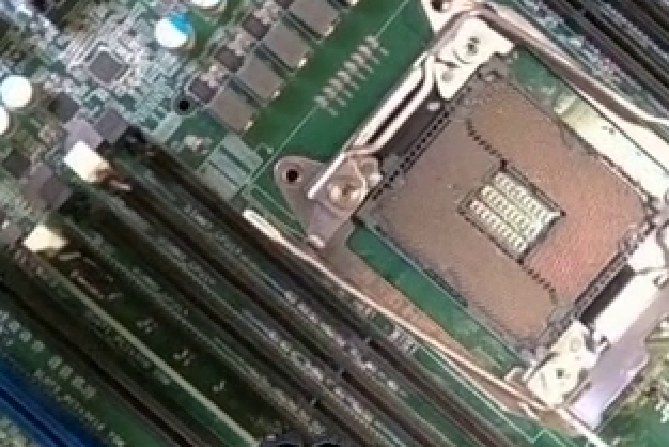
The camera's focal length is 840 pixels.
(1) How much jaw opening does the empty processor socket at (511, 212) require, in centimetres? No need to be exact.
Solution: 6
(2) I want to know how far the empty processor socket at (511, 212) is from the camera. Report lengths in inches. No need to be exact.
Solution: 8
